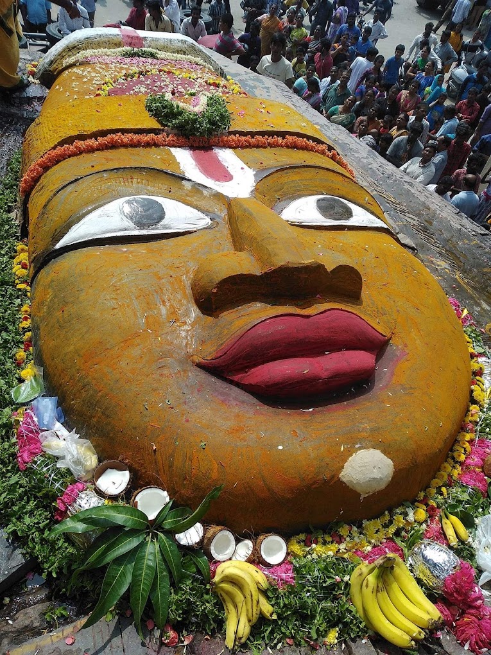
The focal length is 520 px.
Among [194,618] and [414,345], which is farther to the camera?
[414,345]

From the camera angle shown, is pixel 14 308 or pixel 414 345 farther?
pixel 14 308

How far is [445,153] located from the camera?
735cm

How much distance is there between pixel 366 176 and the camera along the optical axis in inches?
257

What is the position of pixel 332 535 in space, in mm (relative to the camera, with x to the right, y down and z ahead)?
(471, 1128, 2809)

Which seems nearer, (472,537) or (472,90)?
(472,537)

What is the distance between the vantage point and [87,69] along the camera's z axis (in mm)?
4984

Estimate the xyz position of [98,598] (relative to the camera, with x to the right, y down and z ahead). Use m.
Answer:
(-0.75, 1.38, 2.63)

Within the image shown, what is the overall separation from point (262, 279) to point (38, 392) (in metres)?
1.61

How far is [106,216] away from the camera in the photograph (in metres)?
3.26

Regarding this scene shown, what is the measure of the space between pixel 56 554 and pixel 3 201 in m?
4.05

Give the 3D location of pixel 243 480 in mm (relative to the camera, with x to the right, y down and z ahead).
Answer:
(-9, 743, 2520)

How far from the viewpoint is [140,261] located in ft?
10.0

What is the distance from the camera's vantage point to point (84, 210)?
10.9 feet

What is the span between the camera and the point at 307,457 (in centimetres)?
255

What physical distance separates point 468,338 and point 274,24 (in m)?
8.95

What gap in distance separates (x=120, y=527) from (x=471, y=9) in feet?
66.4

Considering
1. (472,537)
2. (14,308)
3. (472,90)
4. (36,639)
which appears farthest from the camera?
(472,90)

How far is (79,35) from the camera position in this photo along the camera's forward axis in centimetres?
556

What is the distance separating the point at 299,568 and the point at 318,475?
551 mm

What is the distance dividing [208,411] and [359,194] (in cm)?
243

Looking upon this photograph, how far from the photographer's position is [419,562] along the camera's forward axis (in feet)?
9.35

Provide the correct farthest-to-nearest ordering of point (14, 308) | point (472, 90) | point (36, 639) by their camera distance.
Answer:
point (472, 90) → point (14, 308) → point (36, 639)
